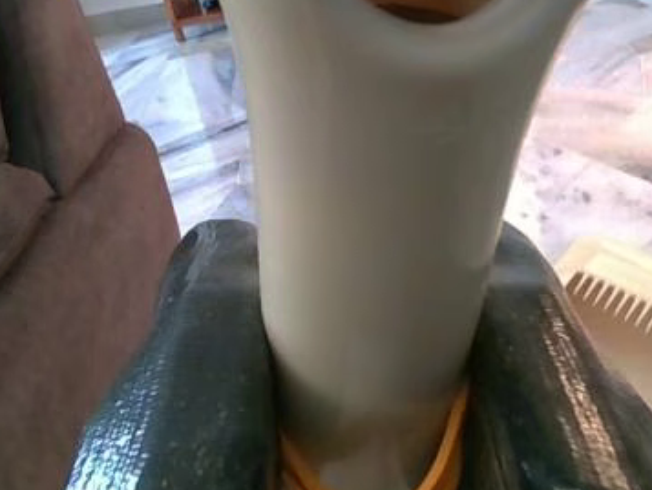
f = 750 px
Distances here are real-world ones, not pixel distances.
Q: how far apart the spot at pixel x=15, y=430 and the spot at pixel x=0, y=181
Tell me briefly.
A: Straight line: 26.8 cm.
Q: Which sits further from the lens, the spot at pixel x=15, y=430 or the spot at pixel x=640, y=202? Tell me briefly.
A: The spot at pixel x=640, y=202 is farther.
Q: Could you estimate how far the spot at pixel x=541, y=187 is from the camera? Tell me briefly.
A: The spot at pixel x=541, y=187 sits about 148.8 cm away.
Q: Of the spot at pixel x=326, y=373 and the spot at pixel x=0, y=181, is the latter farther from the camera? True or false?
A: True
Q: how far away is the spot at pixel x=399, y=315 from the camera in this shot
Tell me briefly.
A: The depth is 6.4 cm.
Q: How much distance separates the camera from the spot at pixel x=431, y=127? Tell me briefly.
A: Around 6.8 cm.
